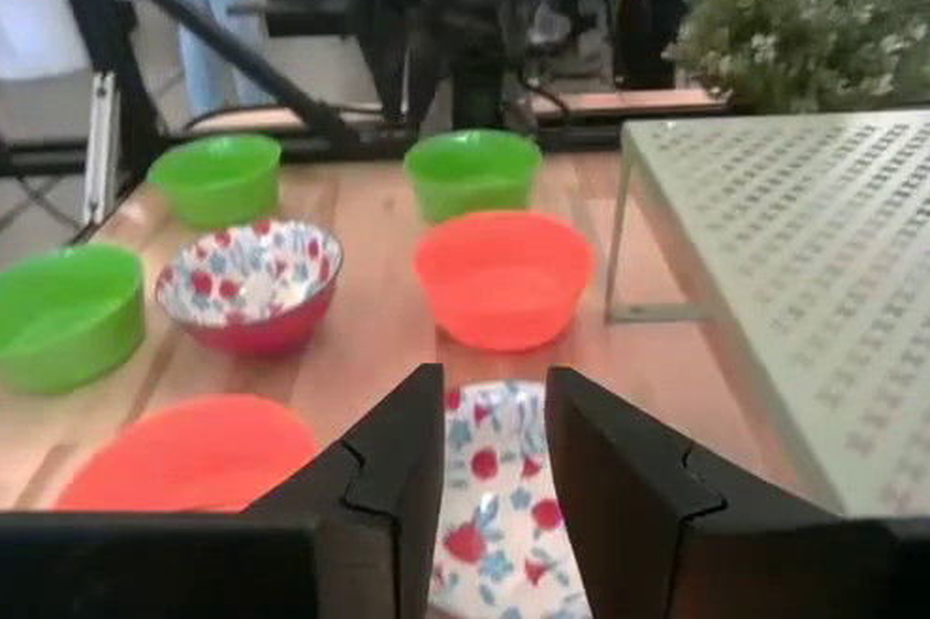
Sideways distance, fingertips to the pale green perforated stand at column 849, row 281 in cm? The lateral move that lines the hand up with the pale green perforated stand at column 849, row 281 is 13.5 centimeters right.
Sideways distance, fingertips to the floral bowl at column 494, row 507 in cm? The lateral move that lines the hand up with the floral bowl at column 494, row 507 is 1.7 centimeters right.
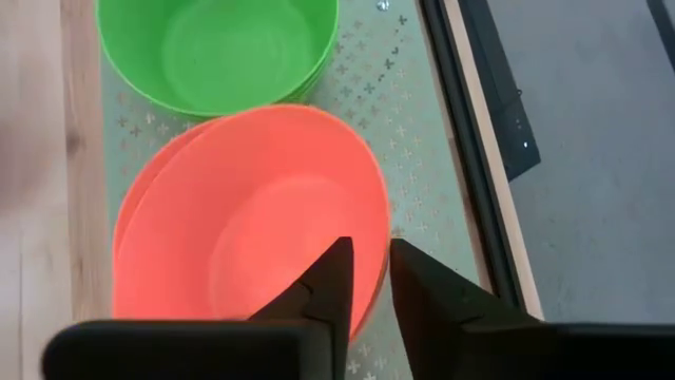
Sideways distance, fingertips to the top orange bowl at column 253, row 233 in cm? The lateral move that lines the hand up with the top orange bowl at column 253, row 233 is 5.1 centimeters left.
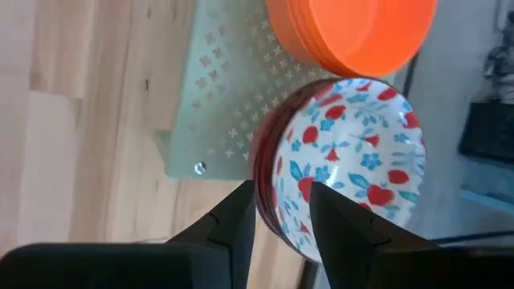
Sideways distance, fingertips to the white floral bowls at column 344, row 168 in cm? The lateral move that lines the hand up with the white floral bowls at column 344, row 168 is 6.0 centimeters right.
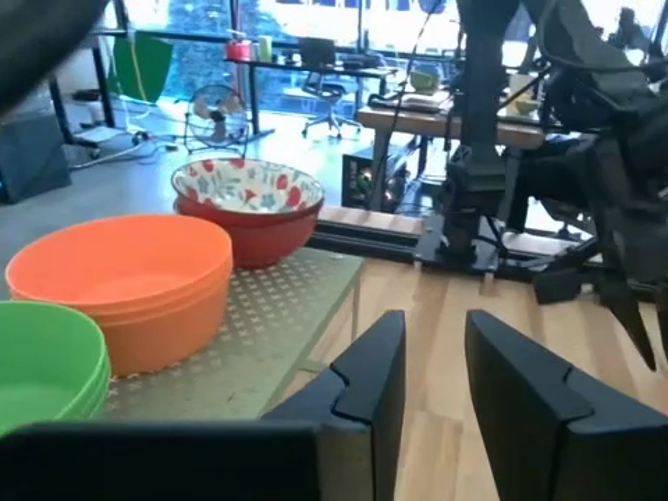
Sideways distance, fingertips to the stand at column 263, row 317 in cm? The lateral move that lines the hand up with the stand at column 263, row 317 is 10.6 centimeters left.
